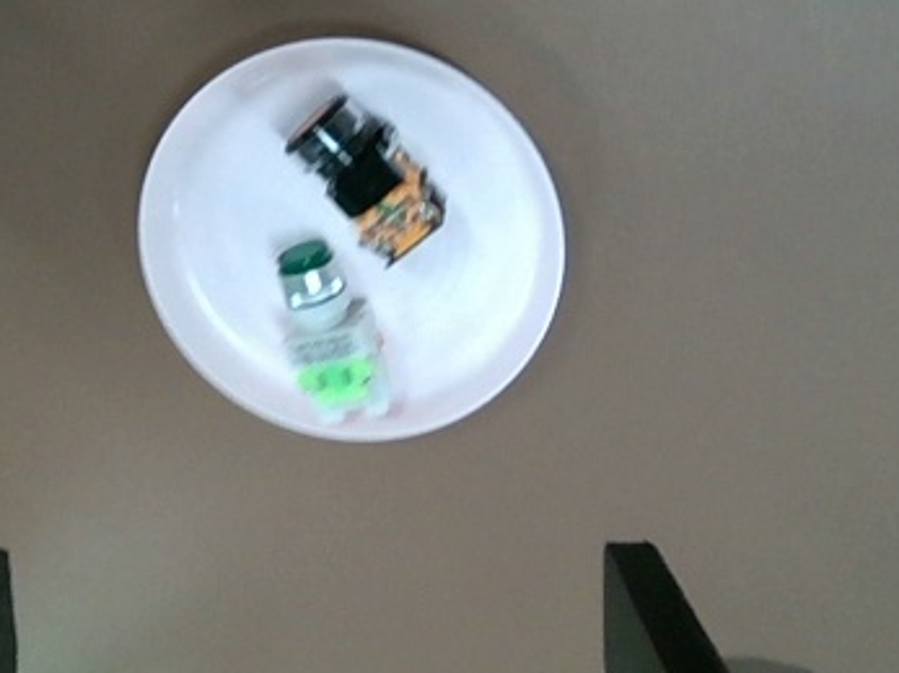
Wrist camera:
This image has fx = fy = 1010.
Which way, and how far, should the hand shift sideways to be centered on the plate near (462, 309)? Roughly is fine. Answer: Right by 0.05 metres.
